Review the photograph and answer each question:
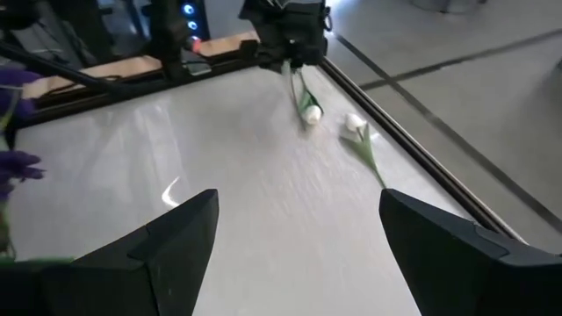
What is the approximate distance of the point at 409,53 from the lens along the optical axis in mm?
2411

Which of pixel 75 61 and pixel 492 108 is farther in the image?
pixel 492 108

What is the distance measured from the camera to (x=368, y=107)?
0.672 m

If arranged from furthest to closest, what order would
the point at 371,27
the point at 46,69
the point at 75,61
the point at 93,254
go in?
the point at 371,27, the point at 75,61, the point at 46,69, the point at 93,254

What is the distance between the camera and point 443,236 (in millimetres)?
73

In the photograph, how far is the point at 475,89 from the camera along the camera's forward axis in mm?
2138

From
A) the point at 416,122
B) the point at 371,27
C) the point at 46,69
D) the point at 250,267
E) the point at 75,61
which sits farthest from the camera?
the point at 371,27

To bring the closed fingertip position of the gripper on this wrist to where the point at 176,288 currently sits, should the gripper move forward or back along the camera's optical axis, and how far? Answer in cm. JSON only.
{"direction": "back", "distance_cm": 3.7}

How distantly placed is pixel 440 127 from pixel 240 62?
1599 millimetres

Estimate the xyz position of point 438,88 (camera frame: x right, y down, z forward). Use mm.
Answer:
(1194, -516, 2144)

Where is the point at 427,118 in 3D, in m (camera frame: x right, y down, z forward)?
(0.996, -0.256, 1.932)

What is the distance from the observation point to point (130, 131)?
647 millimetres

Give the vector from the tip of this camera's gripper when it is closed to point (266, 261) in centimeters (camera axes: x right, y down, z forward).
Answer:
(-3.2, 14.6, 34.1)

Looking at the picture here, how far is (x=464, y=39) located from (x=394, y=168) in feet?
8.837

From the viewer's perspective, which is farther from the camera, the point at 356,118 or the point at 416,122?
the point at 416,122

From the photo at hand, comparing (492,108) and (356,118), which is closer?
(356,118)

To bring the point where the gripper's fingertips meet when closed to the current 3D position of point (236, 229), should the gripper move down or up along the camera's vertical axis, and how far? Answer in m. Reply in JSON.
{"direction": "down", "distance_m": 0.105}

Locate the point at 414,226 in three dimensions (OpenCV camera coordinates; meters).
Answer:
(0.040, 0.021, 0.086)

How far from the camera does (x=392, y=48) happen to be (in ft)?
8.086

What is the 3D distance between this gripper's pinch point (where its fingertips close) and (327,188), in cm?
44.3

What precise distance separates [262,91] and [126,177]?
1.227 ft

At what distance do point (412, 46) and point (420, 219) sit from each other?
2.838 metres

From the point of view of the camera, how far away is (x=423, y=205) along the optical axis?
8.9cm

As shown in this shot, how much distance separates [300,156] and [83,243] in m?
0.413

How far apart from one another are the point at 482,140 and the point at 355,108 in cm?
157.1

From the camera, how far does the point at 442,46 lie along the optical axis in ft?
8.147

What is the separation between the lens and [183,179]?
1.820 feet
